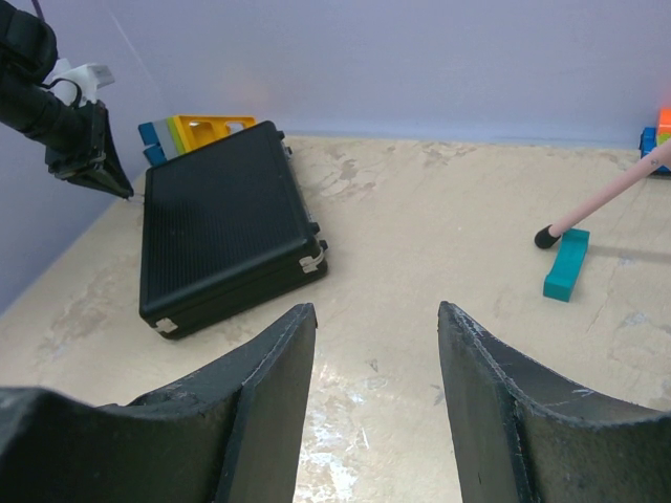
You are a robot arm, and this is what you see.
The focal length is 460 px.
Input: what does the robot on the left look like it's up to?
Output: reaching for the black case
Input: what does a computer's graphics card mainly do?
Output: renders images for the display
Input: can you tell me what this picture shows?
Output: a robot's dark gripper fingers point at a worn, pale surface with a black case, a teal block, a pinkish pole and some colourful plastic items, while another robot gripper reaches in from the left.
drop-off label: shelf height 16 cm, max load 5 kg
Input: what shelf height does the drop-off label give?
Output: the shelf height is 16 cm.
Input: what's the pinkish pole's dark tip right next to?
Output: a teal block
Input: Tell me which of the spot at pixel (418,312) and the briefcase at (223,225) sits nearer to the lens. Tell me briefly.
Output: Going with the spot at pixel (418,312).
